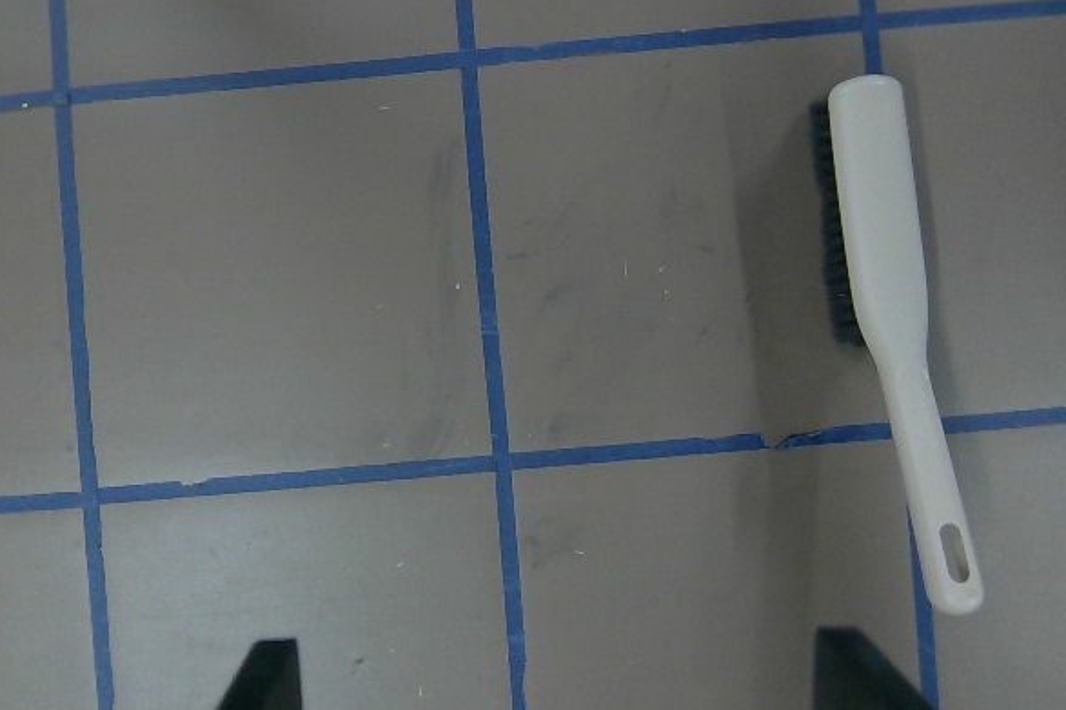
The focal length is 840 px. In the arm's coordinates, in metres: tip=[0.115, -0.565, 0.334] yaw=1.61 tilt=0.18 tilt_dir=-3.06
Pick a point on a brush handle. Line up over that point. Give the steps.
Brush handle: at (947, 554)
Going straight down, the gripper lands at: (520, 489)
Error right in the picture ≈ 0.209 m
Error up in the picture ≈ -0.029 m
Picture right, in the arm's axes = (cos(yaw), sin(yaw)) = (cos(1.61), sin(1.61)) = (-0.039, 0.999)
Picture up, in the arm's axes = (-sin(yaw), cos(yaw)) = (-0.999, -0.039)
Move = error right × picture right + error up × picture up = 0.209 × (-0.039, 0.999) + (-0.029) × (-0.999, -0.039) = (0.021, 0.210) m
New position = tip + move = (0.115, -0.565) + (0.021, 0.210) = (0.136, -0.355) m
Distance to move = √(0.021² + 0.210²) = 0.211 m
Lined up before moving (within 0.02 m)? 0.211 ≥ 0.02, so no
